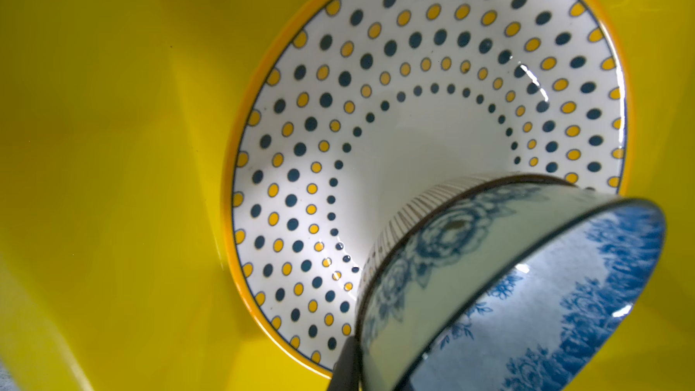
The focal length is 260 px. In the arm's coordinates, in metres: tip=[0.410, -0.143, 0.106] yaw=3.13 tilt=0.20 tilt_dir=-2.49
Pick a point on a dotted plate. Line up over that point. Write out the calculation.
Dotted plate: at (402, 80)
Spot straight below the gripper: (347, 253)
Gap right in the picture ≈ 0.027 m
Gap up in the picture ≈ 0.087 m
Picture right, in the arm's axes = (cos(yaw), sin(yaw)) = (cos(3.13), sin(3.13)) = (-1.000, 0.012)
Picture up, in the arm's axes = (-sin(yaw), cos(yaw)) = (-0.012, -1.000)
Move = gap right * picture right + gap up * picture up = 0.027 * (-1.000, 0.012) + 0.087 * (-0.012, -1.000) = (-0.028, -0.087) m
Goal = tip + move = (0.410, -0.143) + (-0.028, -0.087) = (0.382, -0.230) m
Length of the move = sqrt((-0.028)^2 + (-0.087)^2) = 0.091 m
Lined up before the move (within 0.02 m)? 0.091 >= 0.02, so no
